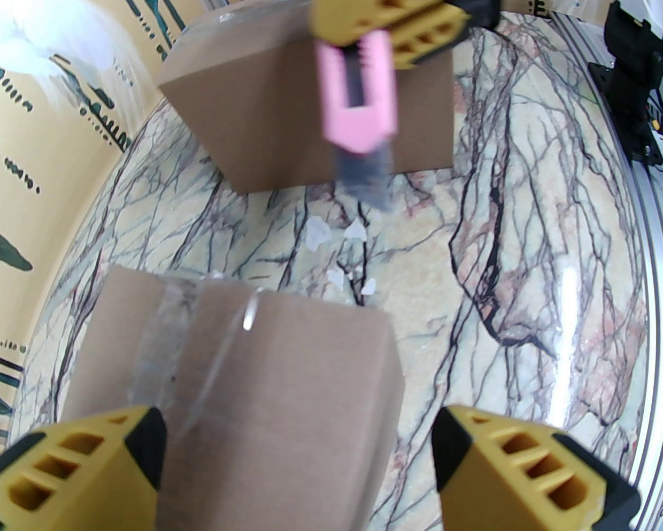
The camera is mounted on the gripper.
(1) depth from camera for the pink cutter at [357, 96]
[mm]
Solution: Close to 120 millimetres.
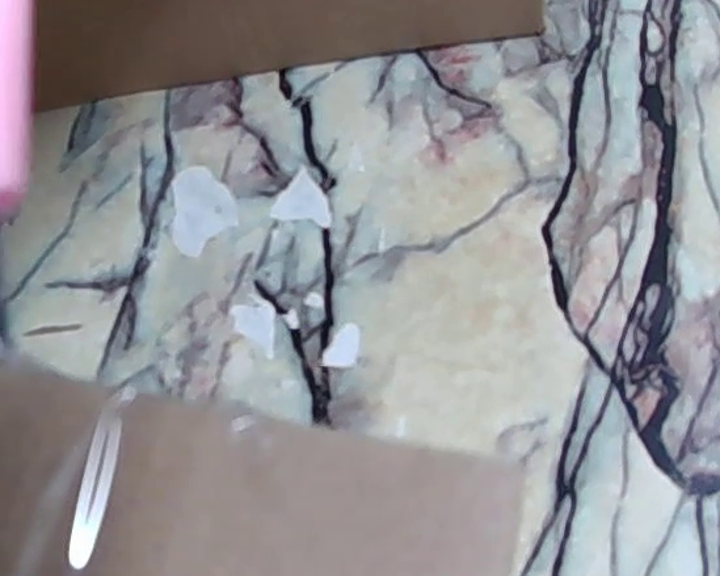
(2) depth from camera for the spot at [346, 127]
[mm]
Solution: Close to 313 millimetres.
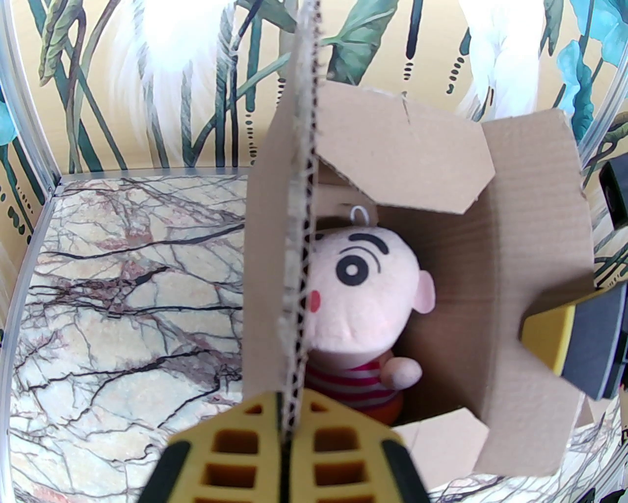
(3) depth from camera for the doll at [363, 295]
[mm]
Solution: Close to 200 millimetres.
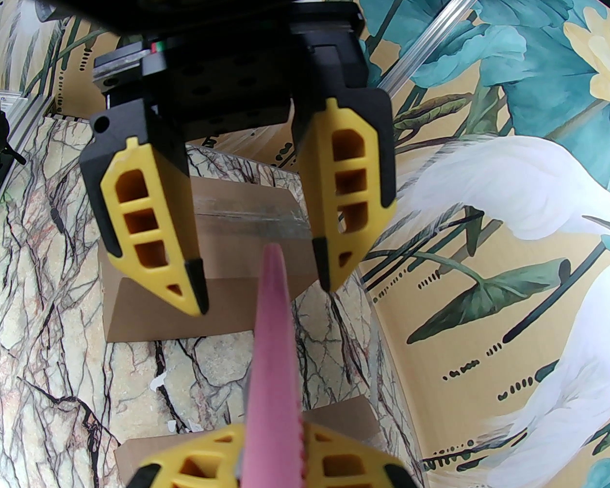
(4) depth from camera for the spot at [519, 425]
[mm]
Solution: Close to 382 millimetres.
